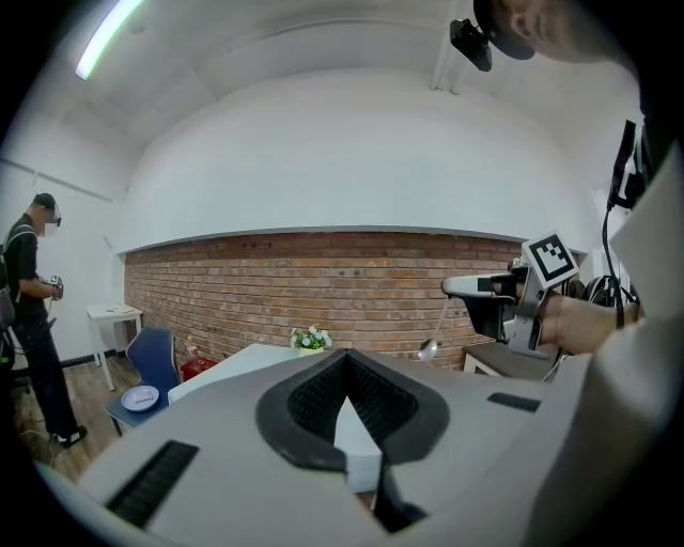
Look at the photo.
Can you tell if the point at (x=419, y=249) is more than 2000 millimeters away from the camera?
No

From where this photo was taken, how far away is the point at (x=258, y=136), in millimeters? Leave out the unit.
838

Give me the depth of the point at (x=296, y=218). Answer in millimeters. Leave out the unit.
781

